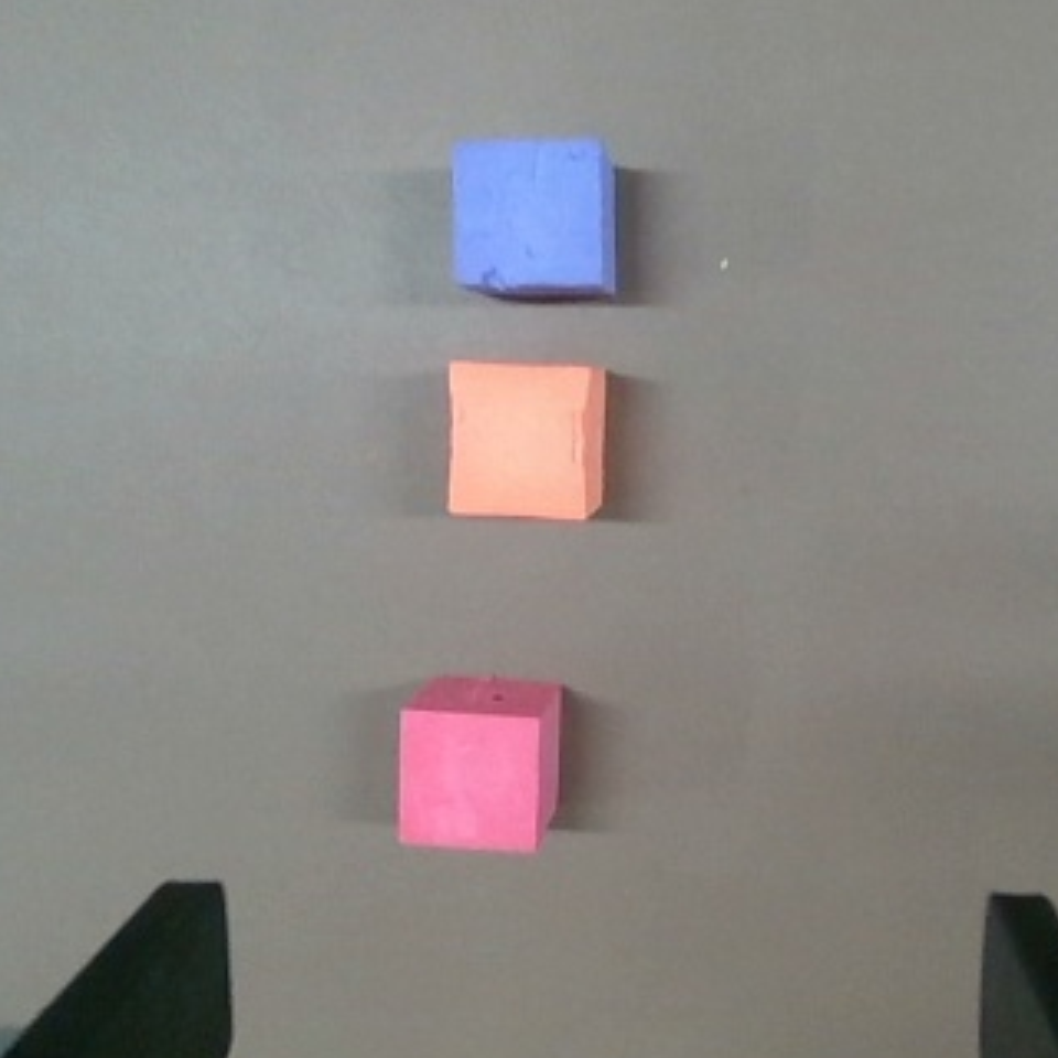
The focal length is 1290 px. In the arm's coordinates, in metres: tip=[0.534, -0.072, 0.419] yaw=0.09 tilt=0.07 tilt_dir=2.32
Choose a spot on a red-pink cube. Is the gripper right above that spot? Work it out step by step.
Red-pink cube: pixel (474, 732)
Spot straight below the gripper: (707, 583)
Offset right in the image ≈ -0.097 m
Offset up in the image ≈ -0.055 m
Image right, in the arm's axes = (cos(yaw), sin(yaw)) = (cos(0.09), sin(0.09)) = (0.996, 0.090)
Image up, in the arm's axes = (-sin(yaw), cos(yaw)) = (-0.090, 0.996)
Move = offset right · image right + offset up · image up = -0.097 · (0.996, 0.090) + (-0.055) · (-0.090, 0.996) = (-0.092, -0.064) m
Target = tip + move = (0.534, -0.072) + (-0.092, -0.064) = (0.442, -0.136) m
Distance to move = √((-0.092)² + (-0.064)²) = 0.112 m
Lined up (within 0.02 m)? 0.112 ≥ 0.02, so no
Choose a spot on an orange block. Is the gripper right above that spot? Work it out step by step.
Orange block: pixel (527, 424)
Spot straight below the gripper: (707, 583)
Offset right in the image ≈ -0.071 m
Offset up in the image ≈ 0.074 m
Image right, in the arm's axes = (cos(yaw), sin(yaw)) = (cos(0.09), sin(0.09)) = (0.996, 0.090)
Image up, in the arm's axes = (-sin(yaw), cos(yaw)) = (-0.090, 0.996)
Move = offset right · image right + offset up · image up = -0.071 · (0.996, 0.090) + 0.074 · (-0.090, 0.996) = (-0.077, 0.067) m
Target = tip + move = (0.534, -0.072) + (-0.077, 0.067) = (0.457, -0.005) m
Distance to move = √((-0.077)² + 0.067²) = 0.102 m
Lined up (within 0.02 m)? 0.102 ≥ 0.02, so no
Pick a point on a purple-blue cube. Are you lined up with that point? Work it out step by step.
Purple-blue cube: pixel (533, 200)
Spot straight below the gripper: (707, 583)
Offset right in the image ≈ -0.064 m
Offset up in the image ≈ 0.165 m
Image right, in the arm's axes = (cos(yaw), sin(yaw)) = (cos(0.09), sin(0.09)) = (0.996, 0.090)
Image up, in the arm's axes = (-sin(yaw), cos(yaw)) = (-0.090, 0.996)
Move = offset right · image right + offset up · image up = -0.064 · (0.996, 0.090) + 0.165 · (-0.090, 0.996) = (-0.079, 0.159) m
Target = tip + move = (0.534, -0.072) + (-0.079, 0.159) = (0.455, 0.087) m
Distance to move = √((-0.079)² + 0.159²) = 0.178 m
Lined up (within 0.02 m)? 0.178 ≥ 0.02, so no
